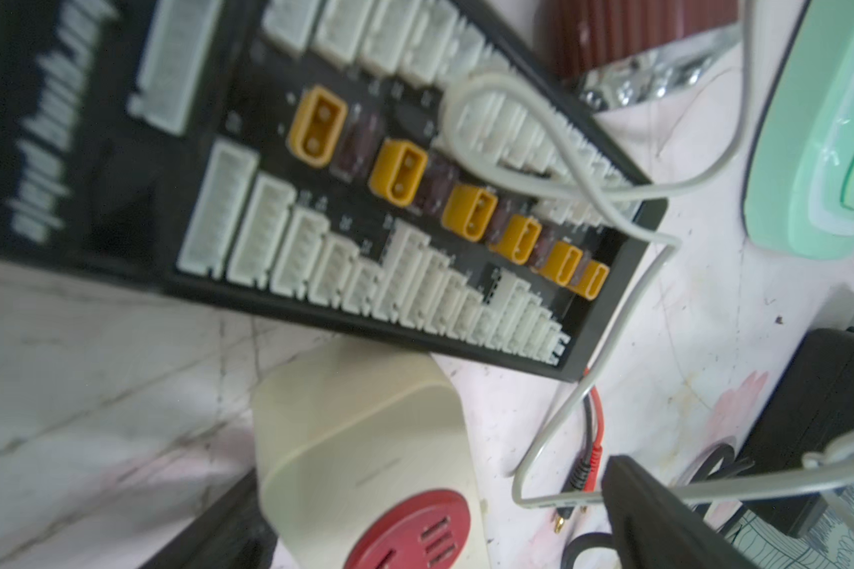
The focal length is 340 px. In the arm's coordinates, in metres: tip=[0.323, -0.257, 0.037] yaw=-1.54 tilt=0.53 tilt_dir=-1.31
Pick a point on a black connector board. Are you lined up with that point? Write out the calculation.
Black connector board: pixel (127, 163)
Going straight down, the gripper lands at: (445, 476)
Error right in the picture ≈ -0.050 m
Error up in the picture ≈ 0.079 m
Picture right, in the arm's axes = (cos(yaw), sin(yaw)) = (cos(-1.54), sin(-1.54)) = (0.031, -1.000)
Picture up, in the arm's axes = (-sin(yaw), cos(yaw)) = (1.000, 0.031)
Move = error right × picture right + error up × picture up = -0.050 × (0.031, -1.000) + 0.079 × (1.000, 0.031) = (0.077, 0.052) m
Goal = tip + move = (0.323, -0.257) + (0.077, 0.052) = (0.400, -0.205) m
Distance to move = √(0.077² + 0.052²) = 0.093 m
Lined up (within 0.02 m)? 0.093 ≥ 0.02, so no
